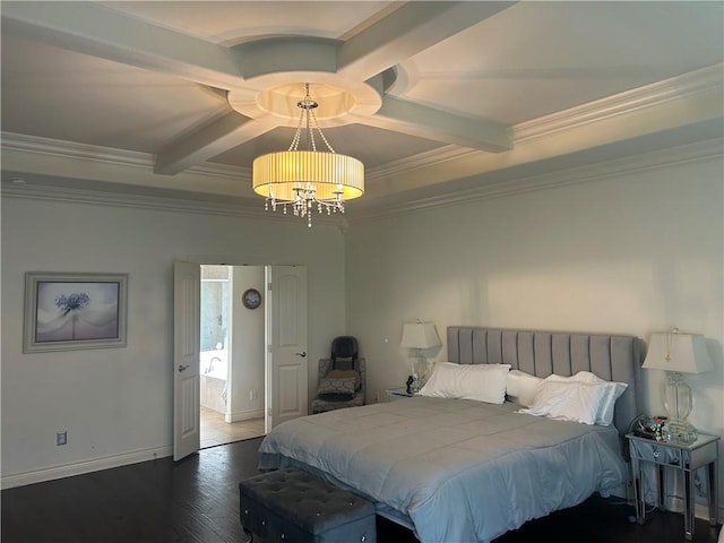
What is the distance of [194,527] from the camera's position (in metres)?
3.87

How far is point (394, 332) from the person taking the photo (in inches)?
258

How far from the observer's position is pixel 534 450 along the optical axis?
351cm

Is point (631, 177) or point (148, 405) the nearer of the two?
point (631, 177)

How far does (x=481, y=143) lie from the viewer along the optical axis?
4.25 meters

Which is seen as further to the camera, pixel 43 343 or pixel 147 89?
pixel 43 343

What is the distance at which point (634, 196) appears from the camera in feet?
14.3

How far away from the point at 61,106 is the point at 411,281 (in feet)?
12.9

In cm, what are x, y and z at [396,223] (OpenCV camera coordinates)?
(42, -58, 652)

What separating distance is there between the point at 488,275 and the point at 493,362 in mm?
881

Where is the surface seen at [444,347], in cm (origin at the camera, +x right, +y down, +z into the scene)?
(90, 84, 593)

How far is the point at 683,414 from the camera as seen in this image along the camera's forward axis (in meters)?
3.97

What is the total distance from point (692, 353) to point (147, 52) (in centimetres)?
386

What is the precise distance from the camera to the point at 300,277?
6.86 metres

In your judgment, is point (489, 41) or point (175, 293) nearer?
point (489, 41)

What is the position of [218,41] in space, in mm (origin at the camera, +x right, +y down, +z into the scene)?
(-753, -1211, 2830)

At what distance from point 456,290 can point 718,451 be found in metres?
2.71

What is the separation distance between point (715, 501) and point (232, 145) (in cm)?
433

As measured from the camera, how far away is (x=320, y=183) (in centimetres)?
331

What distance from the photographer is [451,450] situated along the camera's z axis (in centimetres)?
340

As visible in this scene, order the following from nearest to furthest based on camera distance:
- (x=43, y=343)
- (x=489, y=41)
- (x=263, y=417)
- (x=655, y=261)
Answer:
(x=489, y=41) → (x=655, y=261) → (x=43, y=343) → (x=263, y=417)

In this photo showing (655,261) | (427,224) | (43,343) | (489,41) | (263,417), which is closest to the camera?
(489,41)

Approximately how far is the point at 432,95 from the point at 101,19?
2035 mm
